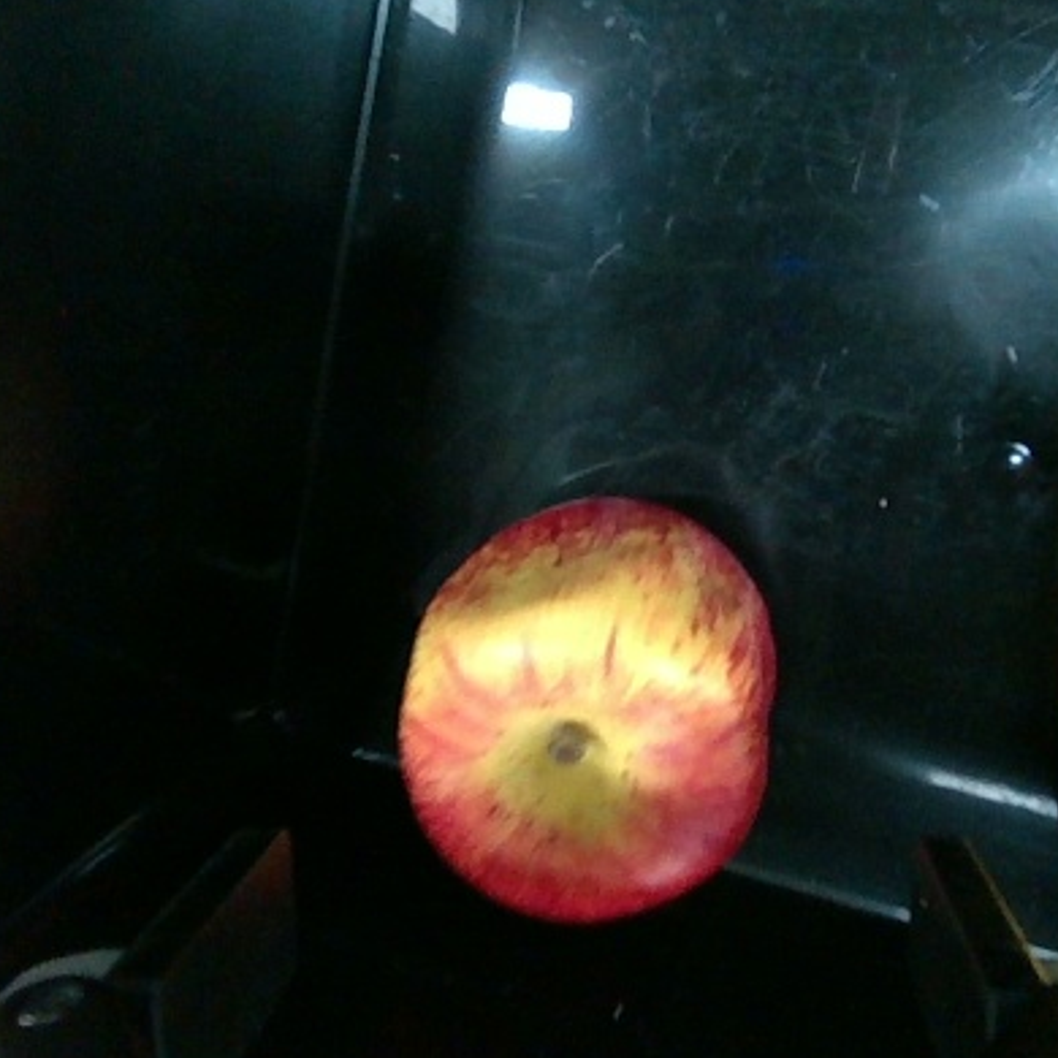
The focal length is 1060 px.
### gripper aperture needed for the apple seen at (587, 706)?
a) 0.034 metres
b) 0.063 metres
b) 0.063 metres

